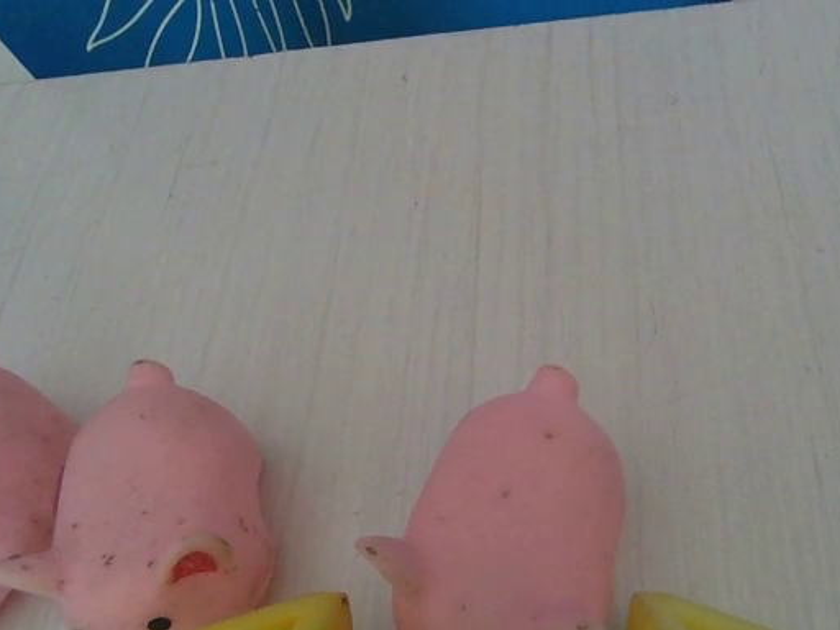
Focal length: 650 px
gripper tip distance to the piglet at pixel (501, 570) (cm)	1.9
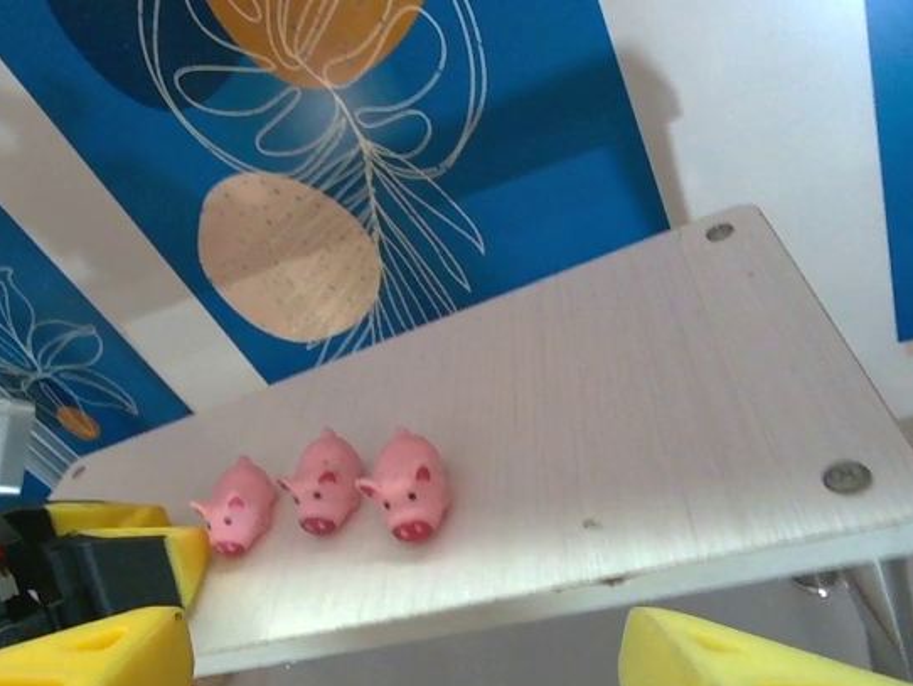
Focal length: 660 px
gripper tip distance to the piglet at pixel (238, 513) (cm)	23.2
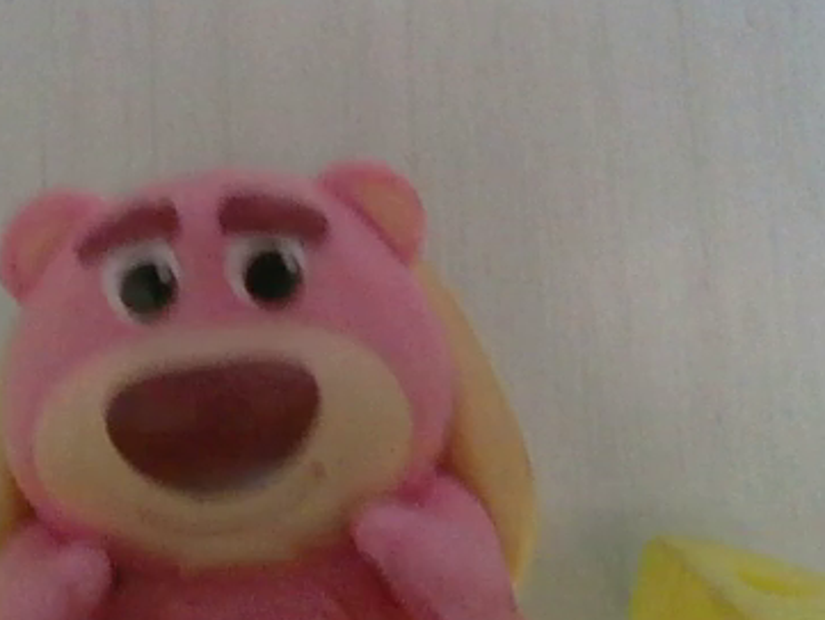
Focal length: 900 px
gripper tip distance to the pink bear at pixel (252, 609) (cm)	3.0
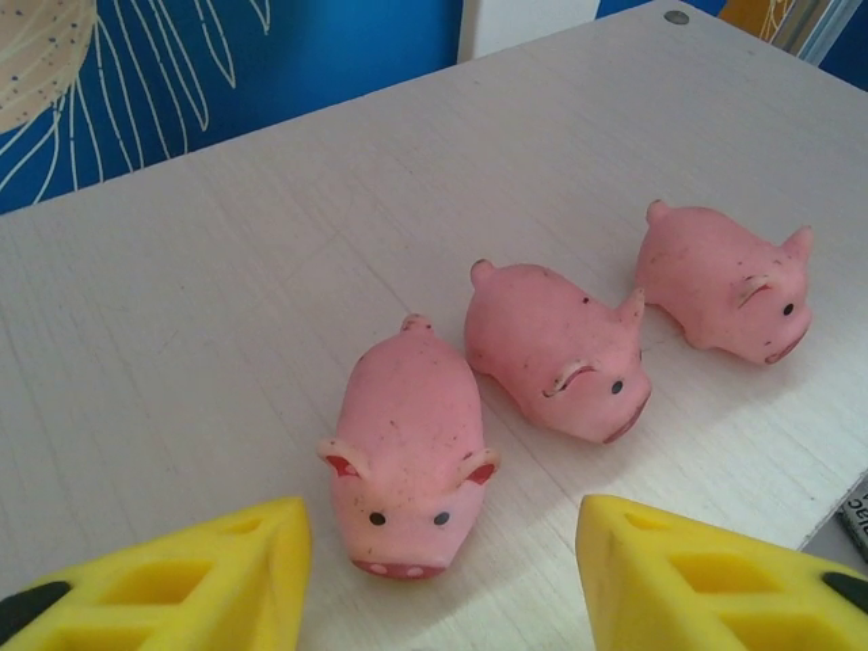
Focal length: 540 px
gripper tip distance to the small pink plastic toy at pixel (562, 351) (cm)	4.2
